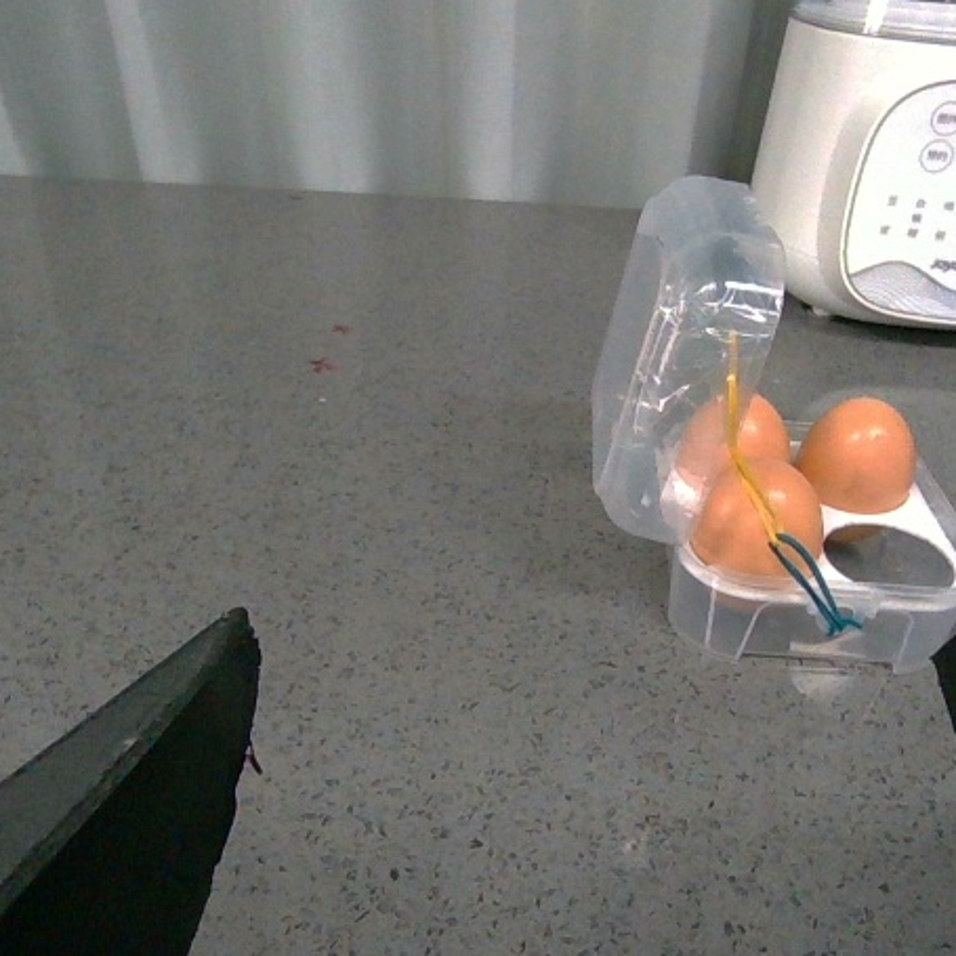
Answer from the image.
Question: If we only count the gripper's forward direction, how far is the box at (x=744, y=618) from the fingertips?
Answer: It's 12.5 cm.

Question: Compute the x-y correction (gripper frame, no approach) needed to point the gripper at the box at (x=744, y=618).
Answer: Move the gripper 6.0 cm to the right and 10.3 cm down.

